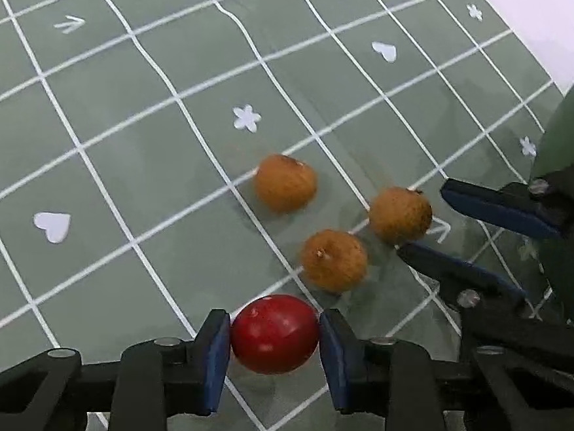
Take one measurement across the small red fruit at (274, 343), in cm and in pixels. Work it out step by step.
Physical size ≈ 2.4 cm
Edges: (274, 294), (274, 374)
Apparent size = 374 − 294 = 80 px
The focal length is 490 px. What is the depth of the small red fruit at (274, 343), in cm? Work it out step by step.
Depth = focal length × physical size ÷ apparent size = 490 × 2.4 ÷ 80 = 14.7 cm
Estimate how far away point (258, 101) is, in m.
0.23
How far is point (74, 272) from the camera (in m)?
0.18
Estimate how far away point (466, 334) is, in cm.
15.1
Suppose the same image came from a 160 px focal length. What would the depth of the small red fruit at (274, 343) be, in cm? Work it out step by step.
Depth = focal length × physical size ÷ apparent size = 160 × 2.4 ÷ 80 = 4.8 cm
